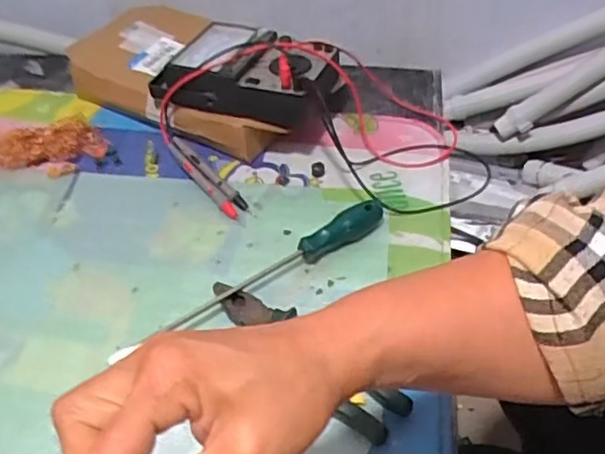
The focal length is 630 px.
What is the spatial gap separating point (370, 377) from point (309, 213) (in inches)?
14.62

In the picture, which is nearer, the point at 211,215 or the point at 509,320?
the point at 509,320

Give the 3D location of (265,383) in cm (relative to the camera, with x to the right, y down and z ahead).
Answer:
(-1.5, 6.3, 25.3)

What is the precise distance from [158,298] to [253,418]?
1.153 ft

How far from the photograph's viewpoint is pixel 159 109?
698mm

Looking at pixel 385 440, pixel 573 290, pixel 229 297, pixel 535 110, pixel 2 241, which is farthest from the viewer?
pixel 535 110

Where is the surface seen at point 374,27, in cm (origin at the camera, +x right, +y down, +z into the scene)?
(10.1, -28.2, 88.9)

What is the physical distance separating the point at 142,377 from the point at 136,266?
35.9 cm

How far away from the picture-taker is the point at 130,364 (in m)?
0.27

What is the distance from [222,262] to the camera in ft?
1.96

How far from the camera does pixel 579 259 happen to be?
296 millimetres

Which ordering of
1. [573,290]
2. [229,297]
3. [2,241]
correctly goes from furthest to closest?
1. [2,241]
2. [229,297]
3. [573,290]

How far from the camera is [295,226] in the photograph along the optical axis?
632 millimetres

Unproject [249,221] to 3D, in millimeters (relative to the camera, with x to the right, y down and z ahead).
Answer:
(-54, -6, 633)

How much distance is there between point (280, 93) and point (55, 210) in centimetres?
26.3

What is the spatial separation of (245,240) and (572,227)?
0.36 metres

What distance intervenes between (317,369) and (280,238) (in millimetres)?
354

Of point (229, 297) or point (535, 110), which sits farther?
point (535, 110)

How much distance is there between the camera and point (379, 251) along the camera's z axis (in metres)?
0.61

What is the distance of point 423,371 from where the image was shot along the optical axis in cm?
29.5

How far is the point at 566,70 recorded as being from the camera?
33.16 inches

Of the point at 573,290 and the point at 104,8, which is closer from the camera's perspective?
the point at 573,290

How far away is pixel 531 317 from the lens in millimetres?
296
